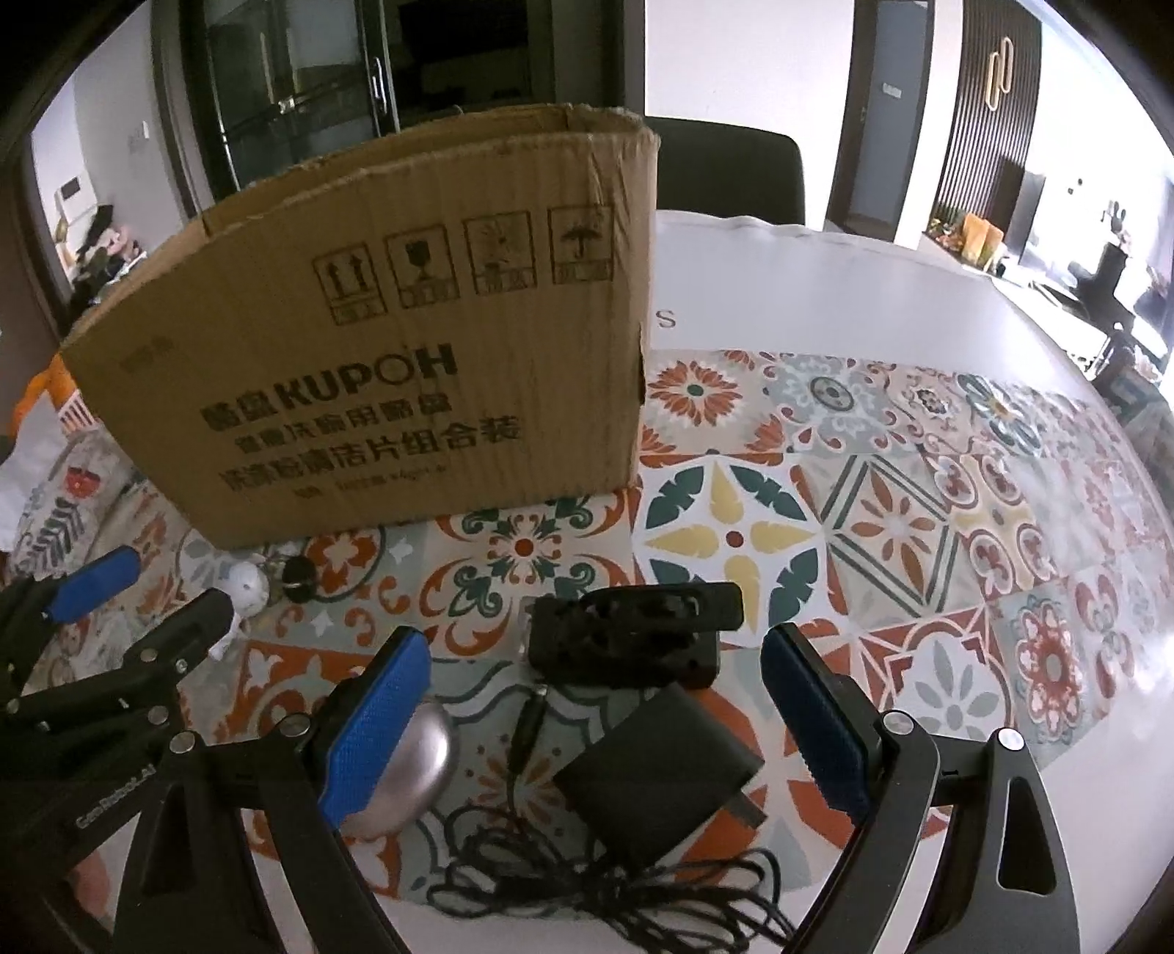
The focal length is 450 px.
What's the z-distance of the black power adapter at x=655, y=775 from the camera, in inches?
~4.5 in

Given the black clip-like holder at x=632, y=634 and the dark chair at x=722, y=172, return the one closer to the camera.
the black clip-like holder

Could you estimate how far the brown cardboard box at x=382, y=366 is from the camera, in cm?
~12.5 cm

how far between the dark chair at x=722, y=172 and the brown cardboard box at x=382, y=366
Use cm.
~66.3 cm

